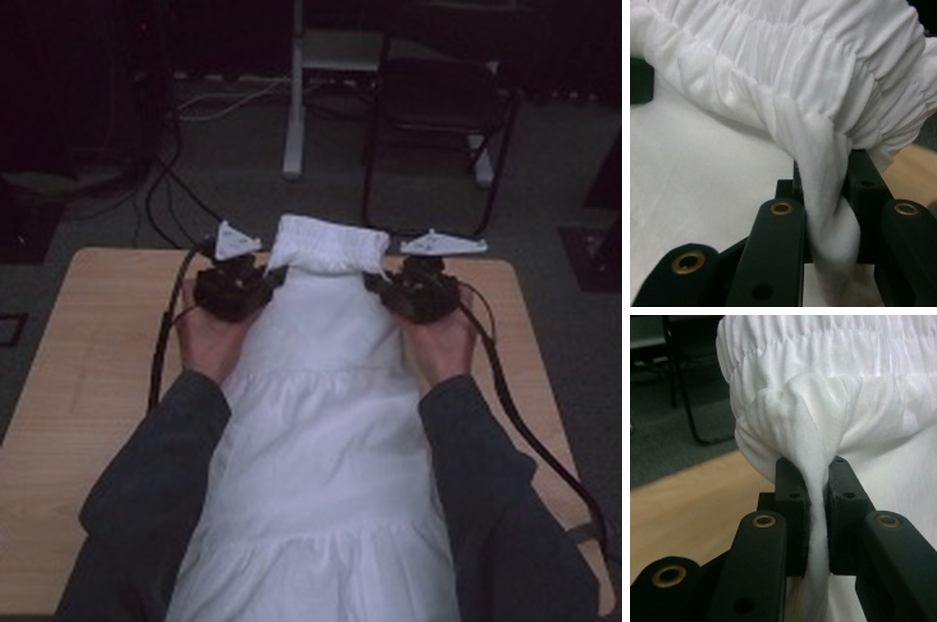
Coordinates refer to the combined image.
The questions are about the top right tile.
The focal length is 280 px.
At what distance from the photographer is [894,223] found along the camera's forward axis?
0.210ft

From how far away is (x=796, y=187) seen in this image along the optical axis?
0.081 metres

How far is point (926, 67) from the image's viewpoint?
0.307 ft

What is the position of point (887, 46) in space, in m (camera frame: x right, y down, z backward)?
(0.031, -0.032, -0.082)

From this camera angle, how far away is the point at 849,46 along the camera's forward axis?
3.13 inches

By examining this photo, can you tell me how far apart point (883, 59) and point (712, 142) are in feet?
0.269

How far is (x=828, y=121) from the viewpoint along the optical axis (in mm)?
81

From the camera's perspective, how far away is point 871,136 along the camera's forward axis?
0.096 meters

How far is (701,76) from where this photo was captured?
0.119 metres

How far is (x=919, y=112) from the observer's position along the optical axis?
97 mm

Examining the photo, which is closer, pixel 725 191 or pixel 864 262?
pixel 864 262

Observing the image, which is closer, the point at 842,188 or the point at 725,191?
the point at 842,188

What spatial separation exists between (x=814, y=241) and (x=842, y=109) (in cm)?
3.9

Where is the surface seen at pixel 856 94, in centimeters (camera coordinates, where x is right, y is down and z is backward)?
(2.2, -1.8, -8.3)

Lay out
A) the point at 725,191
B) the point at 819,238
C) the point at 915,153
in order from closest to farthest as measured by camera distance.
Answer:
the point at 819,238 < the point at 725,191 < the point at 915,153

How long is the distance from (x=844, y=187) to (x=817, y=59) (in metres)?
0.039
